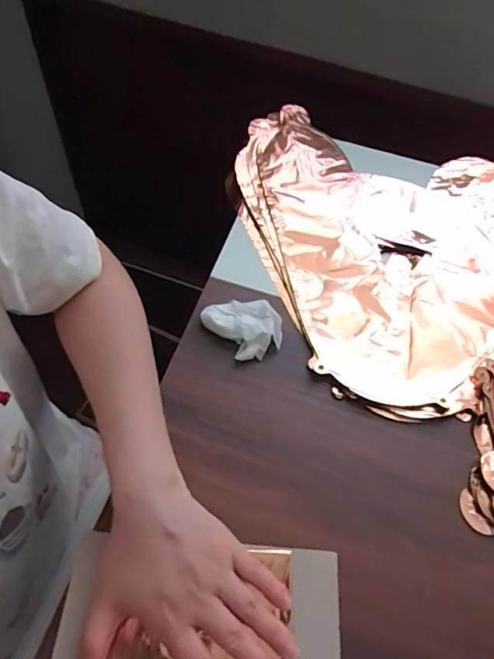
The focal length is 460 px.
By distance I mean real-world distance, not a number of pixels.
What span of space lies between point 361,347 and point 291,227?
168 millimetres

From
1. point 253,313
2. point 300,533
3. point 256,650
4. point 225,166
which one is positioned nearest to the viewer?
point 256,650

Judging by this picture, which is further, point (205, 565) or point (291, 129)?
point (291, 129)

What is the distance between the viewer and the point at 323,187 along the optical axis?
54.6 cm

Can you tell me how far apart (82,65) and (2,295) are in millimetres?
850

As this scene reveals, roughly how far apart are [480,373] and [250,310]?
0.227 metres

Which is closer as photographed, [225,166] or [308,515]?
[308,515]

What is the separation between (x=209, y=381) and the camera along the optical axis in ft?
1.388

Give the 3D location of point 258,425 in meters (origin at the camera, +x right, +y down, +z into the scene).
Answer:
(0.010, 0.084, 0.403)

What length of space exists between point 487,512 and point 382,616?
0.394 ft

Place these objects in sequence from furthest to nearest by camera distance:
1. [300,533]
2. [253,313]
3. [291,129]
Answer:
1. [291,129]
2. [253,313]
3. [300,533]

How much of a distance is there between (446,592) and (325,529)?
0.328ft

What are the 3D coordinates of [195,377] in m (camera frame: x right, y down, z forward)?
(-0.047, 0.044, 0.424)

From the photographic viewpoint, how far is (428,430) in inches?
16.24

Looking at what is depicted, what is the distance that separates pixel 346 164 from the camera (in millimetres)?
576

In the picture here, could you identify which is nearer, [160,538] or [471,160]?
[160,538]

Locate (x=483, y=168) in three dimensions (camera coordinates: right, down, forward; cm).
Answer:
(31.0, -21.1, 60.5)

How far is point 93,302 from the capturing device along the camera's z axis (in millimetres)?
374

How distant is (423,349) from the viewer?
0.448 meters

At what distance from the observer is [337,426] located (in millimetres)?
405

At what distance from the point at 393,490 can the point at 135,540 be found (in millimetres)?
210

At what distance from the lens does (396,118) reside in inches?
31.90

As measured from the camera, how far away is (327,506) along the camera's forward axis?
0.371 m
